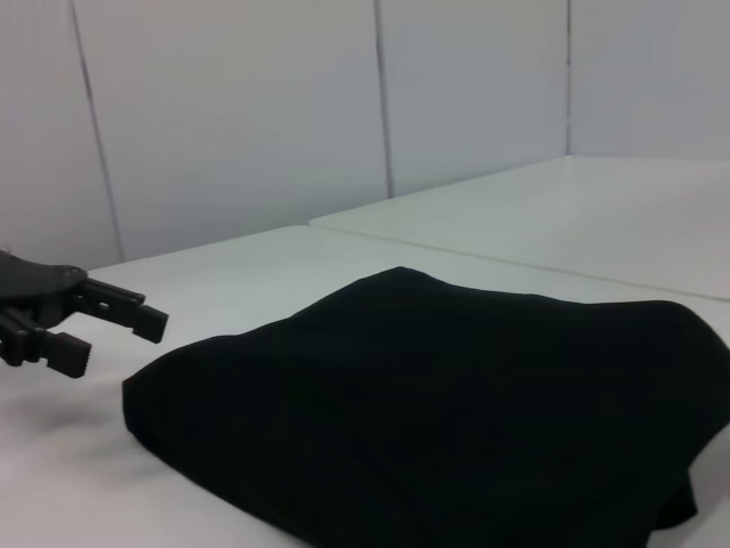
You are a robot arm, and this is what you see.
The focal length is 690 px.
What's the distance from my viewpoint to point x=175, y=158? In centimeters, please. It's roughly 89.6 centimeters from the lens.
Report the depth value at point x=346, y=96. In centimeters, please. Its depth is about 100.4 centimeters.
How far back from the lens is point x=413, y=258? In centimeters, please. I'd say 71.2 centimeters.
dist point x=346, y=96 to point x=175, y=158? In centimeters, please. Looks like 26.5 centimeters.
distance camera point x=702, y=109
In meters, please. 1.053 meters or so.
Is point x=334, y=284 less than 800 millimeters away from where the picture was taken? Yes.
